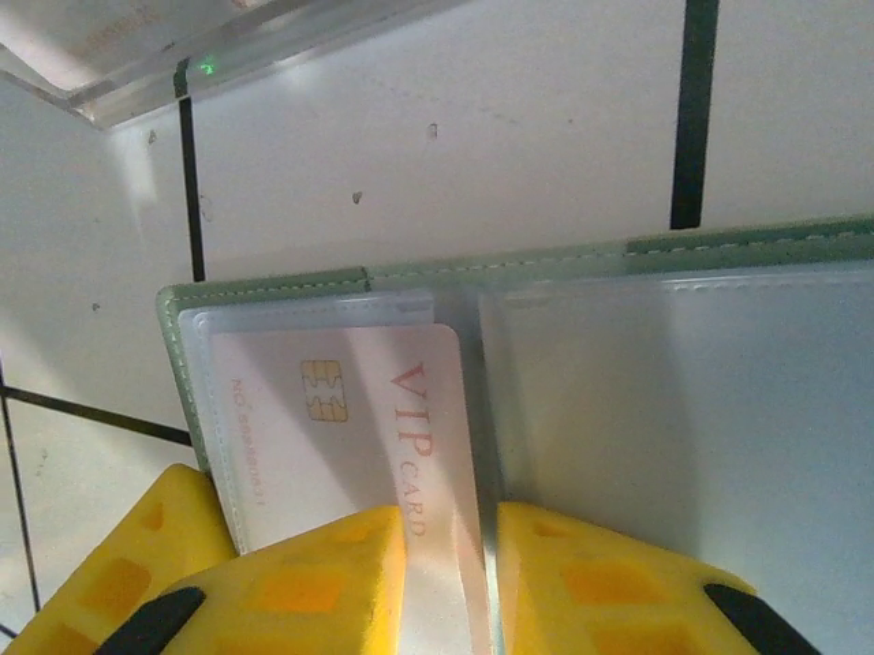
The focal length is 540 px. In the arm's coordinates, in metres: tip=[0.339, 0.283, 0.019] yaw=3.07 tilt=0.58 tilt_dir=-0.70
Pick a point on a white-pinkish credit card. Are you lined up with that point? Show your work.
White-pinkish credit card: pixel (342, 410)
Going straight down, the gripper lands at: (448, 532)
Error right in the image ≈ -0.019 m
Error up in the image ≈ 0.021 m
Image right, in the arm's axes = (cos(yaw), sin(yaw)) = (cos(3.07), sin(3.07)) = (-0.997, 0.072)
Image up, in the arm's axes = (-sin(yaw), cos(yaw)) = (-0.072, -0.997)
Move = error right × image right + error up × image up = -0.019 × (-0.997, 0.072) + 0.021 × (-0.072, -0.997) = (0.017, -0.022) m
New position = tip + move = (0.339, 0.283) + (0.017, -0.022) = (0.356, 0.261) m
Length of the move = √(0.017² + (-0.022)²) = 0.028 m
Lined up (within 0.02 m)? 0.028 ≥ 0.02, so no
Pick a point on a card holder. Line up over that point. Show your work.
Card holder: pixel (601, 259)
Going straight down, the gripper lands at: (448, 532)
Error right in the image ≈ 0.024 m
Error up in the image ≈ 0.046 m
Image right, in the arm's axes = (cos(yaw), sin(yaw)) = (cos(3.07), sin(3.07)) = (-0.997, 0.072)
Image up, in the arm's axes = (-sin(yaw), cos(yaw)) = (-0.072, -0.997)
Move = error right × image right + error up × image up = 0.024 × (-0.997, 0.072) + 0.046 × (-0.072, -0.997) = (-0.027, -0.044) m
New position = tip + move = (0.339, 0.283) + (-0.027, -0.044) = (0.312, 0.239) m
Length of the move = √((-0.027)² + (-0.044)²) = 0.052 m
Lined up already (within 0.02 m)? 0.052 ≥ 0.02, so no
